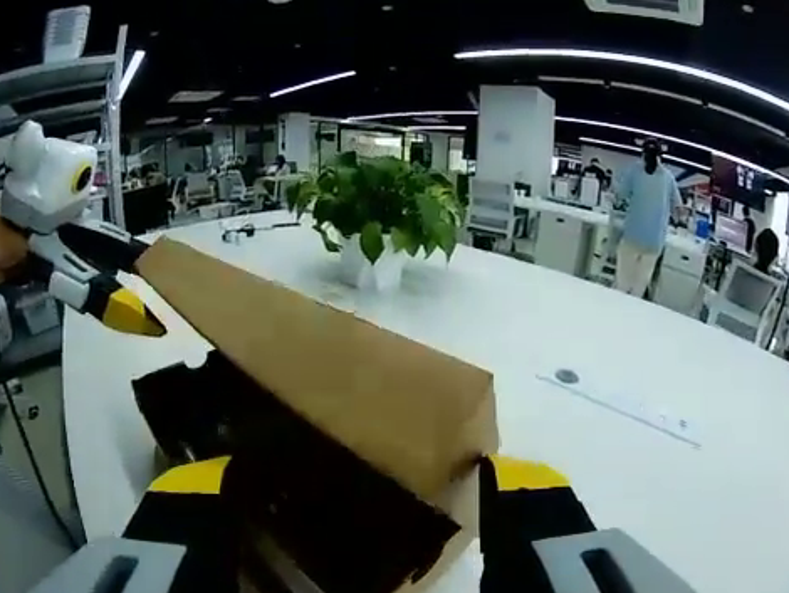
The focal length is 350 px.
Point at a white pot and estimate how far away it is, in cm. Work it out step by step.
Pixel: (381, 278)
Edge pixels: (342, 258), (404, 266)
Size in pixels = √((404 - 342)² + (266 - 258)²) = 63 px
True size ≈ 13.8 cm
Depth = focal length × true size / size in pixels = 350 × 13.8 / 63 = 76.7 cm
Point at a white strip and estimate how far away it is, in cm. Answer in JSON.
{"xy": [539, 52], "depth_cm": 280.0}
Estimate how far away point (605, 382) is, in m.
0.436
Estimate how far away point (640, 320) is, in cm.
63.6
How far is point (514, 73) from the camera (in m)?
4.121
